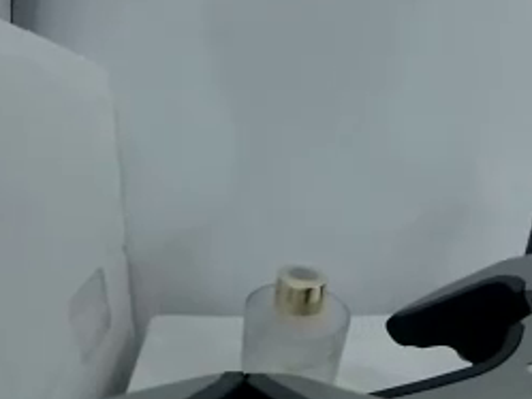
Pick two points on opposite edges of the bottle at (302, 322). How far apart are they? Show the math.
True span ~ 6.2 cm
Edge pixels: (245, 316), (347, 328)
Apparent span = sqrt((347 - 245)**2 + (328 - 316)**2) = 103 px
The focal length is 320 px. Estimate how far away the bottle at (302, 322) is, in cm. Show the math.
Depth = focal length * true span / apparent span = 320 * 6.2 / 103 = 19.3 cm
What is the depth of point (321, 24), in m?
0.244
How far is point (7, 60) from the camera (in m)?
0.121
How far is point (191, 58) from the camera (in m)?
0.248
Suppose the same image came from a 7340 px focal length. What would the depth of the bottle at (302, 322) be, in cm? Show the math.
Depth = focal length * true span / apparent span = 7340 * 6.2 / 103 = 441.8 cm
